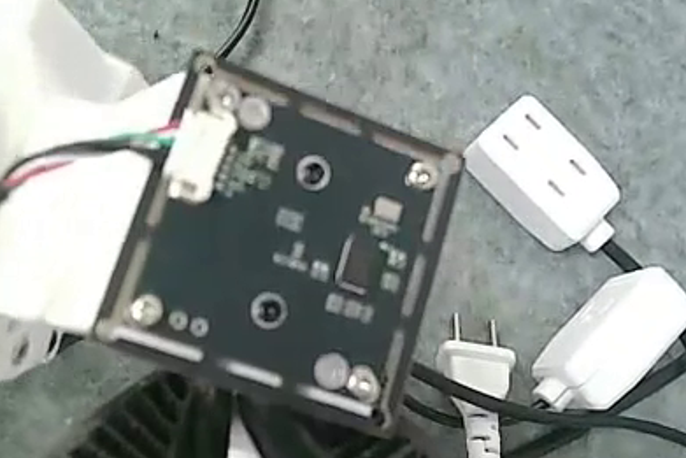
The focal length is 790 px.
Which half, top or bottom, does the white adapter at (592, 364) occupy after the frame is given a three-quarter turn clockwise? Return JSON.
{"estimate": "top"}
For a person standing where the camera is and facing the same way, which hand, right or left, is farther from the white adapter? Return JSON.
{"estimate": "left"}
